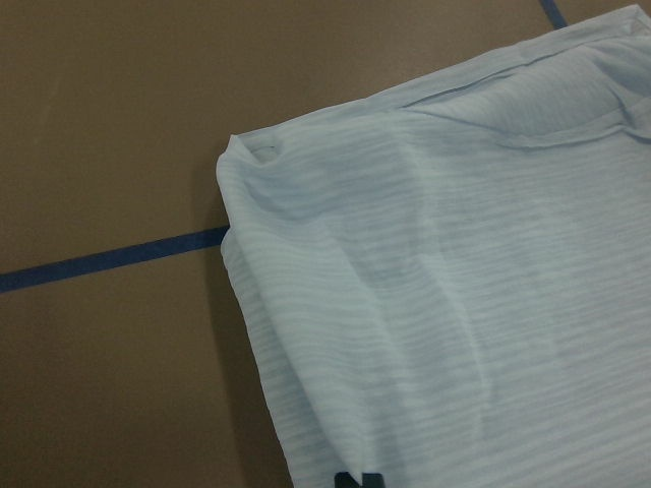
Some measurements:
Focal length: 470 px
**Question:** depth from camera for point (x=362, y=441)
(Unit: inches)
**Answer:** 7.5 inches.

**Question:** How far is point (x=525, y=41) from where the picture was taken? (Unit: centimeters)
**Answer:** 30.3 centimeters.

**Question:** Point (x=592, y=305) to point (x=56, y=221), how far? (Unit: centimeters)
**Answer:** 28.0 centimeters.

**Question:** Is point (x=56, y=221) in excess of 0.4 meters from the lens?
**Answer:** No.

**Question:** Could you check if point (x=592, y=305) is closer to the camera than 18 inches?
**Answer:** Yes.

